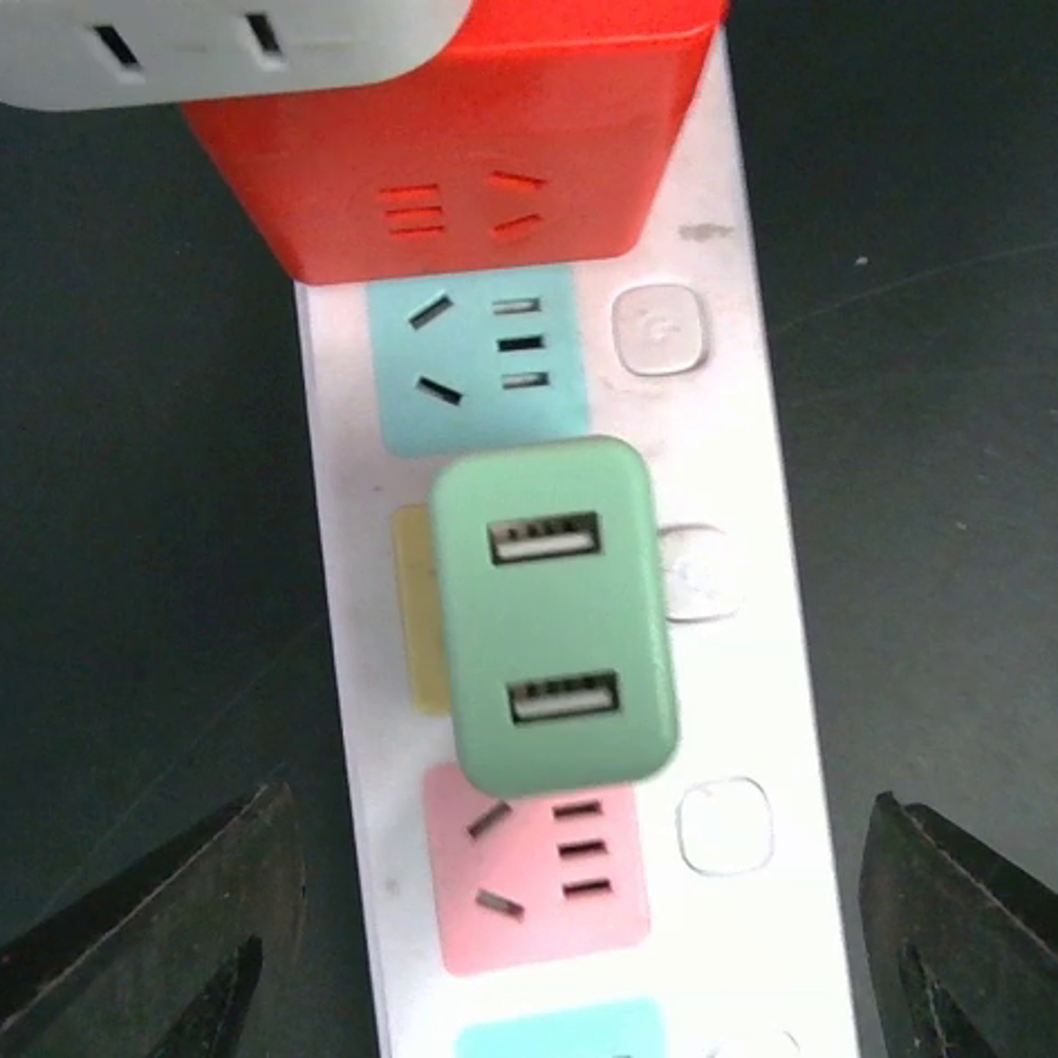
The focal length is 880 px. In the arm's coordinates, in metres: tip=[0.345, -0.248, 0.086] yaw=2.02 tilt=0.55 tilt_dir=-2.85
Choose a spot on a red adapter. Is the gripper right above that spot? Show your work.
Red adapter: at (518, 151)
Spot straight below the gripper: (557, 776)
Gap right in the image ≈ -0.008 m
Gap up in the image ≈ 0.083 m
Image right, in the arm's axes = (cos(yaw), sin(yaw)) = (cos(2.02), sin(2.02)) = (-0.434, 0.901)
Image up, in the arm's axes = (-sin(yaw), cos(yaw)) = (-0.901, -0.434)
Move = gap right × image right + gap up × image up = -0.008 × (-0.434, 0.901) + 0.083 × (-0.901, -0.434) = (-0.071, -0.043) m
Goal = tip + move = (0.345, -0.248) + (-0.071, -0.043) = (0.274, -0.291) m
Distance to move = √((-0.071)² + (-0.043)²) = 0.083 m
Lined up (within 0.02 m)? 0.083 ≥ 0.02, so no
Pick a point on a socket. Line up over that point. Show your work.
Socket: at (539, 879)
Spot straight below the gripper: (557, 776)
Gap right in the image ≈ -0.002 m
Gap up in the image ≈ -0.017 m
Image right, in the arm's axes = (cos(yaw), sin(yaw)) = (cos(2.02), sin(2.02)) = (-0.434, 0.901)
Image up, in the arm's axes = (-sin(yaw), cos(yaw)) = (-0.901, -0.434)
Move = gap right × image right + gap up × image up = -0.002 × (-0.434, 0.901) + (-0.017) × (-0.901, -0.434) = (0.016, 0.006) m
Goal = tip + move = (0.345, -0.248) + (0.016, 0.006) = (0.361, -0.242) m
Distance to move = √(0.016² + 0.006²) = 0.017 m
Lined up to begin with (within 0.02 m)? 0.017 < 0.02, so yes
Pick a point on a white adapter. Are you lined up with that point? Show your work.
White adapter: at (30, 54)
Spot straight below the gripper: (557, 776)
Gap right in the image ≈ -0.051 m
Gap up in the image ≈ 0.072 m
Image right, in the arm's axes = (cos(yaw), sin(yaw)) = (cos(2.02), sin(2.02)) = (-0.434, 0.901)
Image up, in the arm's axes = (-sin(yaw), cos(yaw)) = (-0.901, -0.434)
Move = gap right × image right + gap up × image up = -0.051 × (-0.434, 0.901) + 0.072 × (-0.901, -0.434) = (-0.043, -0.077) m
Goal = tip + move = (0.345, -0.248) + (-0.043, -0.077) = (0.302, -0.325) m
Distance to move = √((-0.043)² + (-0.077)²) = 0.088 m
Lined up (within 0.02 m)? 0.088 ≥ 0.02, so no
